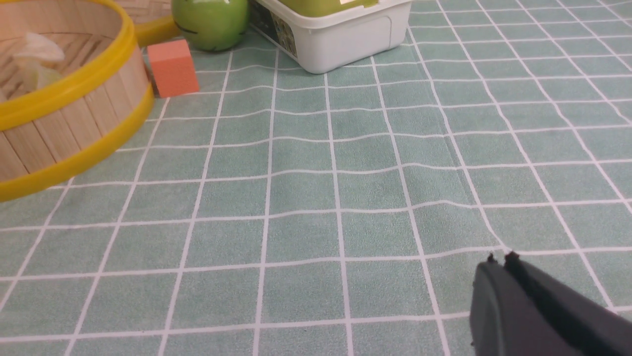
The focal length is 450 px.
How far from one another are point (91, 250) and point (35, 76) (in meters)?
0.16

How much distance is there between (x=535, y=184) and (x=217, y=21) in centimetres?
32.3

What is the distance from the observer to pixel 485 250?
278mm

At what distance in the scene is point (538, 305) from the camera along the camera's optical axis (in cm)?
8.9

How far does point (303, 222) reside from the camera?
0.30 m

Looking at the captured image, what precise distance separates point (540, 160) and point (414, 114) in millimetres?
106

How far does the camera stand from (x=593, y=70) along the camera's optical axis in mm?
436

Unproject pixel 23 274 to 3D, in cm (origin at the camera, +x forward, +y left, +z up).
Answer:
(27.1, 18.2, -5.3)

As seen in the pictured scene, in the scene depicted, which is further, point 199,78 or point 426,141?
point 199,78

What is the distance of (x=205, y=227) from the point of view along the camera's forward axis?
11.64 inches

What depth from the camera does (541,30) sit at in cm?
50.1

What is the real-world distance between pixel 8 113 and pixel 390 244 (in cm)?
25.7

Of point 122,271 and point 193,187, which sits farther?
point 193,187

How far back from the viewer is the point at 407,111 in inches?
15.39

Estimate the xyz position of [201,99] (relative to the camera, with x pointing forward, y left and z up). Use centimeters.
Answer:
(41.0, 11.3, 8.0)

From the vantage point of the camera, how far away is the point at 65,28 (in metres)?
0.45

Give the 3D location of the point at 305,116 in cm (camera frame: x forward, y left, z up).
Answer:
(38.6, 1.7, 6.0)

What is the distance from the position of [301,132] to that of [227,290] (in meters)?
0.16

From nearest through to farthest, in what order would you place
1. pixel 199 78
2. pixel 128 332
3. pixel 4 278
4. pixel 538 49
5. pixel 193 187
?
pixel 128 332
pixel 4 278
pixel 193 187
pixel 199 78
pixel 538 49

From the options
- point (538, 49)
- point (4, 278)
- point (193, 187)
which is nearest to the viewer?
point (4, 278)

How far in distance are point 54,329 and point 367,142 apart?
9.55 inches

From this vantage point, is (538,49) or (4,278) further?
(538,49)

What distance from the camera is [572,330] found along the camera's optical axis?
81 millimetres
